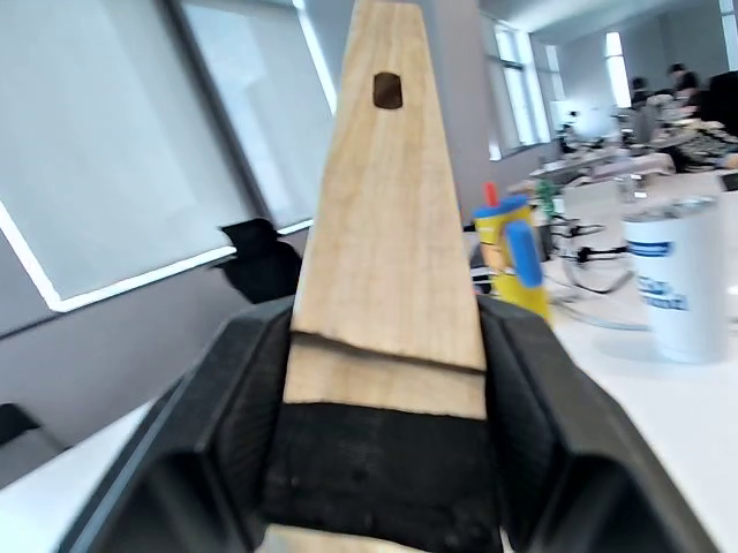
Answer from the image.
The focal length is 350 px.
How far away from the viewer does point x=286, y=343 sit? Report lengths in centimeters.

7.3 centimeters

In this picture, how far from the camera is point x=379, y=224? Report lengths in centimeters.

8.5 centimeters

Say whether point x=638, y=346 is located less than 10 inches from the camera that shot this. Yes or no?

no

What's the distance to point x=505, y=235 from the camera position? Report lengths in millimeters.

511 millimeters

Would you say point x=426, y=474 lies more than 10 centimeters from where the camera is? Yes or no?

no

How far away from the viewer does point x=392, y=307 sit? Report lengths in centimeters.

7.5 centimeters

